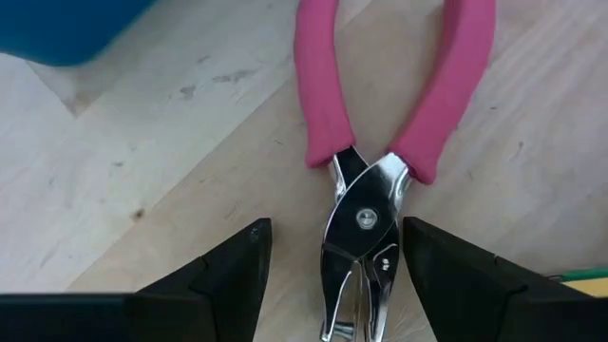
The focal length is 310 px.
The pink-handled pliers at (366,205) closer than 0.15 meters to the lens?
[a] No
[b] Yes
b
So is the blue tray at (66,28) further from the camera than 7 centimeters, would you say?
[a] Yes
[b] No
a
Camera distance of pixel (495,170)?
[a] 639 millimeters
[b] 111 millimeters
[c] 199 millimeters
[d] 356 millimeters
b
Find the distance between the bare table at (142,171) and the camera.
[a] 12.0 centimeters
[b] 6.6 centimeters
a
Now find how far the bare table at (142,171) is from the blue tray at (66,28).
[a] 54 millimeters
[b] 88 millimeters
a
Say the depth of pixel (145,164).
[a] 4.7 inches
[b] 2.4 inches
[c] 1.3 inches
a
